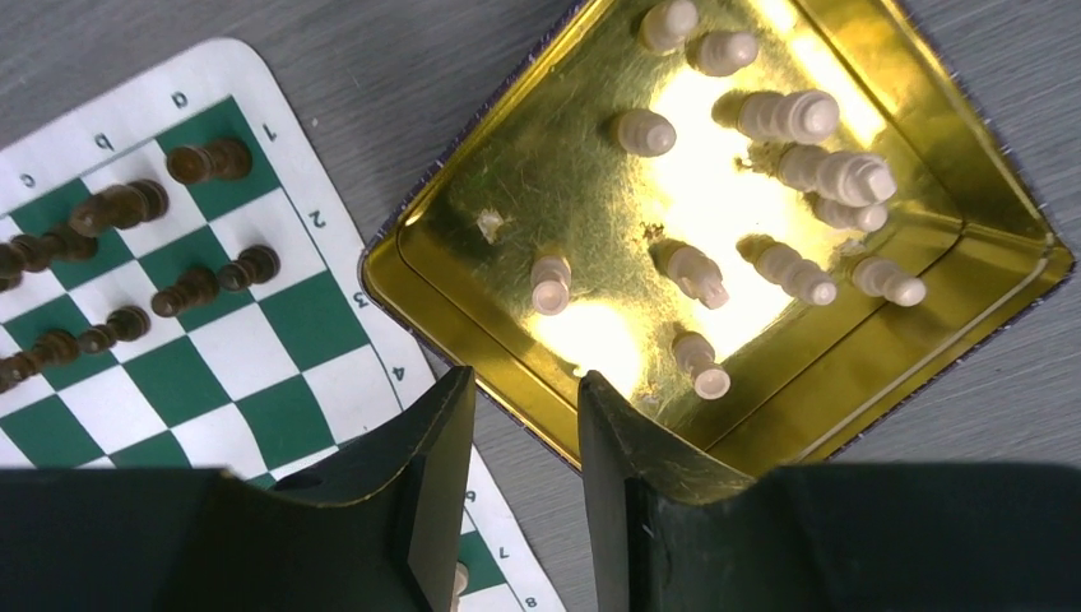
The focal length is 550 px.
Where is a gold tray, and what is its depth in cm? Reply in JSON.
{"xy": [827, 364], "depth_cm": 23.5}
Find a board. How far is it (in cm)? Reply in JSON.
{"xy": [235, 392], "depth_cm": 25.2}
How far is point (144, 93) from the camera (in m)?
0.209
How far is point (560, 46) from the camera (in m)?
0.200
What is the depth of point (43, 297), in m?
0.238
